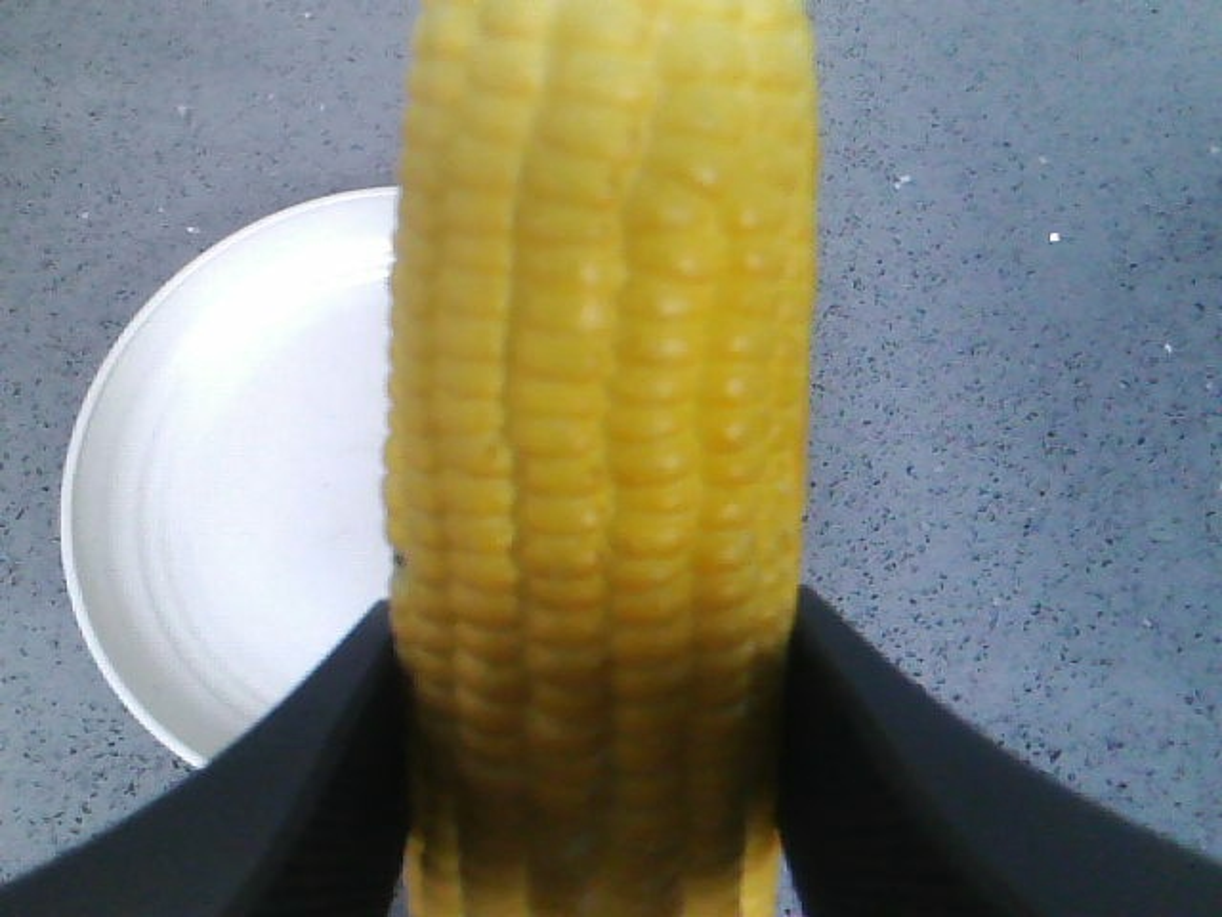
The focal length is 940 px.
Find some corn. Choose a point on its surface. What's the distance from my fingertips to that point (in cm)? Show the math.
Where the fingertips would meet: at (591, 654), depth ≈ 12.0 cm
Corn: at (604, 277), depth ≈ 8.7 cm
Forward = object depth − fingertip depth = 8.7 − 12.0 = -3.3 cm
Right of the fingertips ≈ 0.1 cm
Down from the fingertips ≈ -4.3 cm
Straight-line distance = √(forward² + right² + down²) = √((-3.3)² + 0.1² + (-4.3)²) = 5.4 cm
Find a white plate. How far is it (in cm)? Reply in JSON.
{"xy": [226, 553], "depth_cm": 30.3}
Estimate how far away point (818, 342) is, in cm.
33.8
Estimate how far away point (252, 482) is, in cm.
31.1
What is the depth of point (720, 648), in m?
0.10
